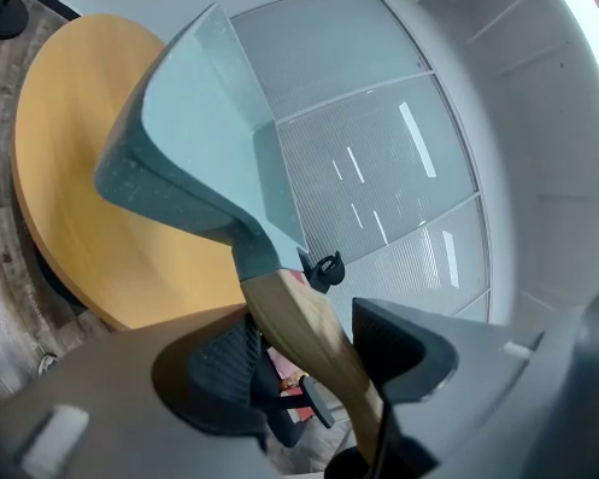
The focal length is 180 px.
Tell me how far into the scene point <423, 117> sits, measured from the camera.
0.990 m or so.
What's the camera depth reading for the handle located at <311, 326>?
Close to 0.076 m.
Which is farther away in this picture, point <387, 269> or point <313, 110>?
Point <387, 269> sits farther back.
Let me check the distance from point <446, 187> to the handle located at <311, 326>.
Roughly 1.582 m in a straight line.
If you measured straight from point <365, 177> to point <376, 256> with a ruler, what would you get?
Approximately 0.564 m.
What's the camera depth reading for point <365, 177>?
Close to 1.120 m.
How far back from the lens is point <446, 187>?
The depth is 1.109 m.
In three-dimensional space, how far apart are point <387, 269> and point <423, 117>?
Roughly 1.192 m in a straight line.
